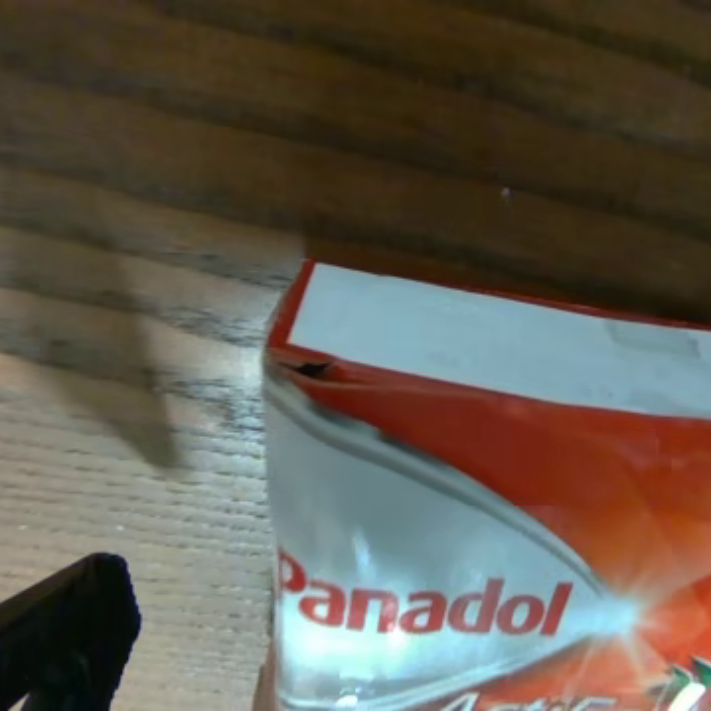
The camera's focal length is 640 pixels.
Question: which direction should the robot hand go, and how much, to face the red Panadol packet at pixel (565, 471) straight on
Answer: The lateral and vertical move bringing the gripper in line with the red Panadol packet at pixel (565, 471) is 1.6 cm to the right and 3.0 cm up.

